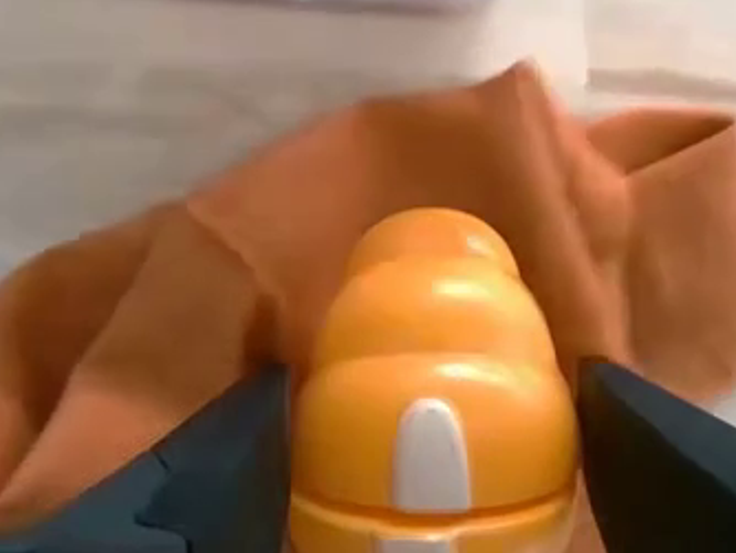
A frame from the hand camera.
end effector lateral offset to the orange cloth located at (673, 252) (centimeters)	right 5.1
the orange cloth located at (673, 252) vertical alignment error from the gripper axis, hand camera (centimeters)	up 0.6
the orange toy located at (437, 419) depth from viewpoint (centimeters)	8.8
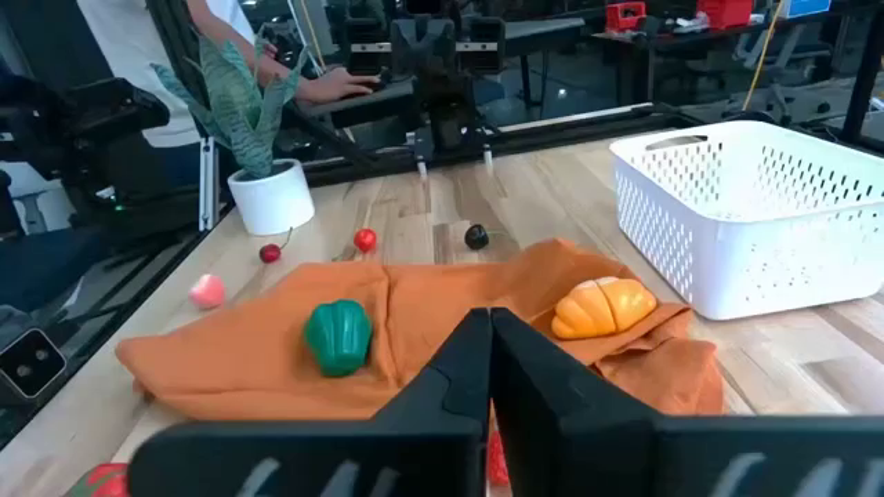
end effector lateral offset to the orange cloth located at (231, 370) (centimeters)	left 16.8
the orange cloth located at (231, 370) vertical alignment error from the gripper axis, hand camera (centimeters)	down 13.7
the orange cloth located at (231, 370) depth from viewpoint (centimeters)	31.7
